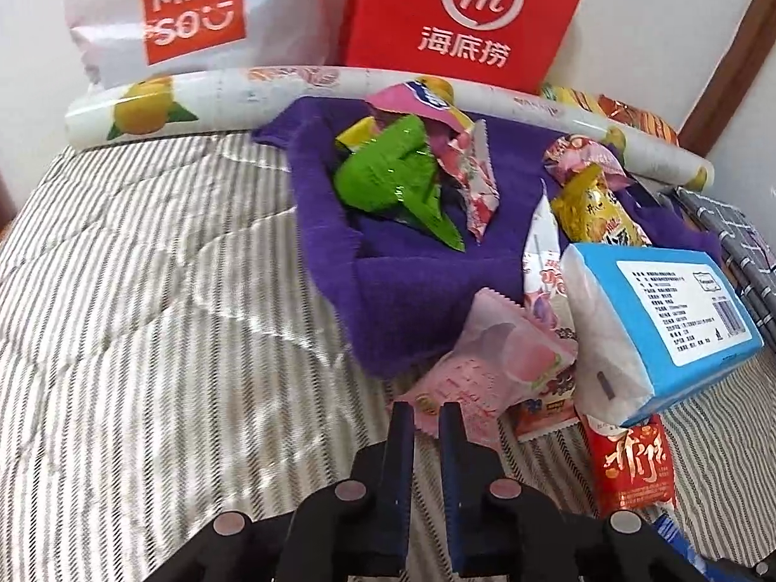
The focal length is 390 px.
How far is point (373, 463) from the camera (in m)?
0.089
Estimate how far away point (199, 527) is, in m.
0.113
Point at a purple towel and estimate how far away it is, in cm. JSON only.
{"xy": [400, 290], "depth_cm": 16.7}
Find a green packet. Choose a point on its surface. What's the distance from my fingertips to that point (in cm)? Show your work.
Where the fingertips would meet: pixel (422, 416), depth: about 13.1 cm
Green packet: pixel (393, 170), depth: about 20.9 cm
Ahead = object depth - fingertip depth = 20.9 - 13.1 = 7.8 cm
Right of the fingertips: about -1.7 cm
Down from the fingertips: about -11.6 cm
Distance = sqrt(ahead^2 + right^2 + down^2) = sqrt(7.8^2 + (-1.7)^2 + (-11.6)^2) = 14.1 cm
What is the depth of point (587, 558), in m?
0.063
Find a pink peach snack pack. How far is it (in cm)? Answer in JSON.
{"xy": [506, 356], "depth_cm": 16.1}
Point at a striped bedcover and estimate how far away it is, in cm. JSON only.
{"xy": [157, 370], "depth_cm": 14.7}
